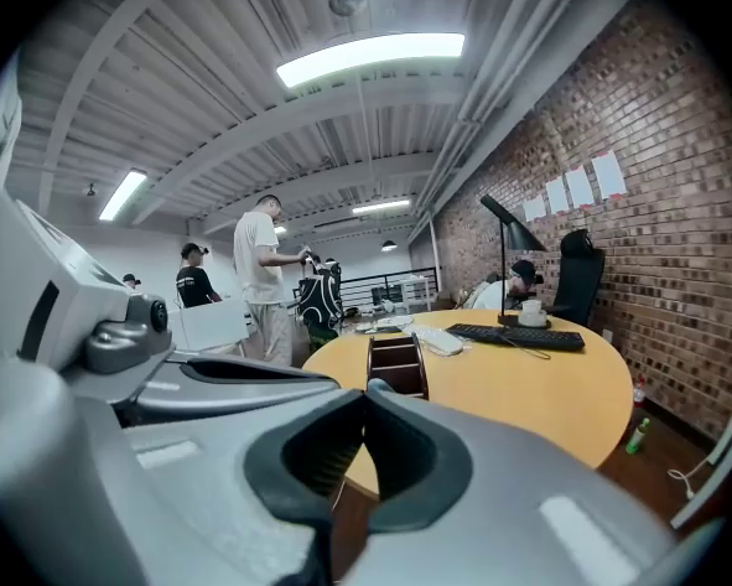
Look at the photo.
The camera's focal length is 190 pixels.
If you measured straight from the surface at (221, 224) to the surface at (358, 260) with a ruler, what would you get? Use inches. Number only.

138.1

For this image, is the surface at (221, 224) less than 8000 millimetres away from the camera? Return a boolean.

True

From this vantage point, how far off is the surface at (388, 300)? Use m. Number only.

4.862

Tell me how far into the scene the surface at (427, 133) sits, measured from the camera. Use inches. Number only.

91.3

